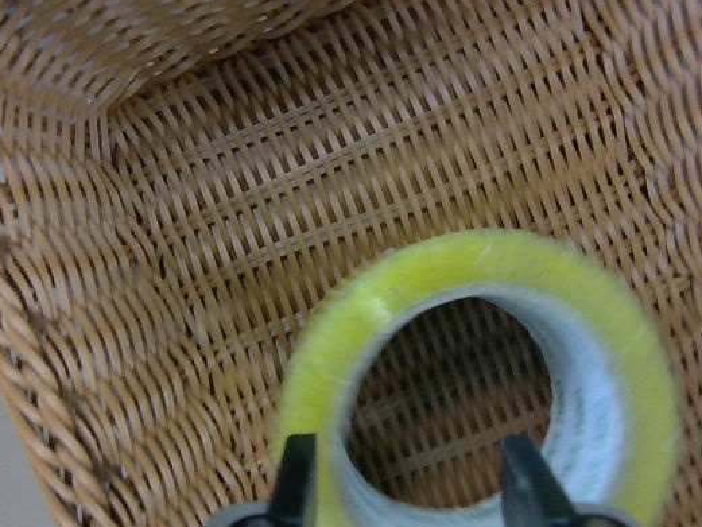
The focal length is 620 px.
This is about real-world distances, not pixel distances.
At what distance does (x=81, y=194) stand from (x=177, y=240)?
39mm

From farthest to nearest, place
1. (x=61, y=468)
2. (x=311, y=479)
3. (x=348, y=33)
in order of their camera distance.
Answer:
(x=348, y=33) → (x=61, y=468) → (x=311, y=479)

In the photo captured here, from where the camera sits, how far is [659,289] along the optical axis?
0.25 m

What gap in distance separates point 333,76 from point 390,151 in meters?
0.04

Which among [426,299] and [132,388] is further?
[132,388]

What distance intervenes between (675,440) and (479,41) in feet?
0.52

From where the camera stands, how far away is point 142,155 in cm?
24.6

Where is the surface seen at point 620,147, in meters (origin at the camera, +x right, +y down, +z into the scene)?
(0.108, -0.047, 0.249)

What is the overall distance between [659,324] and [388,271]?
128 millimetres

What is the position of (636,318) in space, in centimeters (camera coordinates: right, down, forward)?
(9.4, 1.8, 20.6)

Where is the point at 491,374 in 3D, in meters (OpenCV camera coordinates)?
(0.056, 0.044, 0.250)

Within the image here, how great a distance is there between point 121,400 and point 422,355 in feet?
0.37

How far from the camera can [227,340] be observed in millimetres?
251

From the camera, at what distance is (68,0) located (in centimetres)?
18.9

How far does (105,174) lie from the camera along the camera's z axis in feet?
0.79

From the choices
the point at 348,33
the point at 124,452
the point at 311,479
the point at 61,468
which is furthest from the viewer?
the point at 348,33

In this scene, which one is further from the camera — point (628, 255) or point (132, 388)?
point (628, 255)

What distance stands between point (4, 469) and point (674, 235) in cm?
30.0

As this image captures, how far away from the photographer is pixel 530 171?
0.24m

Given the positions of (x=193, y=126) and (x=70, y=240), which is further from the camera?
(x=193, y=126)

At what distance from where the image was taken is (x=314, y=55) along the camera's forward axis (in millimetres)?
242

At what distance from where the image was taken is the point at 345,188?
0.24 m

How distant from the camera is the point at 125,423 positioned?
0.686 feet
